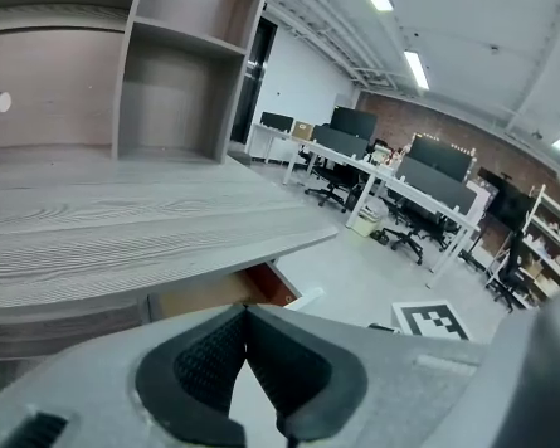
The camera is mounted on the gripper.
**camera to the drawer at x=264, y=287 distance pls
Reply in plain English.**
Close to 1.0 ft.

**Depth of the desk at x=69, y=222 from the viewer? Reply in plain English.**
0.4 ft or so.

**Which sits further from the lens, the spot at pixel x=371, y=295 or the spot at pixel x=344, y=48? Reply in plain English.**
Probably the spot at pixel x=344, y=48.

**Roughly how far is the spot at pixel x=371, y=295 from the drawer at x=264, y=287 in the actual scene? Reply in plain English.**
Close to 4.5 ft.

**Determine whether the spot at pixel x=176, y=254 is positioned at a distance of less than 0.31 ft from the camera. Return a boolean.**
false

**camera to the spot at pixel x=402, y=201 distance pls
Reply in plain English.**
Around 7.6 ft.

